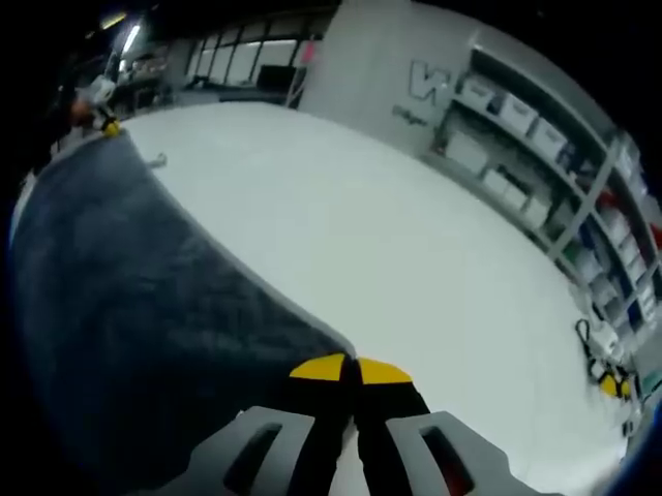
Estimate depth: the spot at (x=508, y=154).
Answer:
roughly 159.2 cm
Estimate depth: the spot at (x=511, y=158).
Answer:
roughly 159.3 cm
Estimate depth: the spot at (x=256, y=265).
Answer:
roughly 15.0 cm
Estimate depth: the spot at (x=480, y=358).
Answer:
roughly 15.2 cm
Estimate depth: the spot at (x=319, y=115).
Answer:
roughly 235.6 cm
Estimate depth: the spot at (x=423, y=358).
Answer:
roughly 13.9 cm
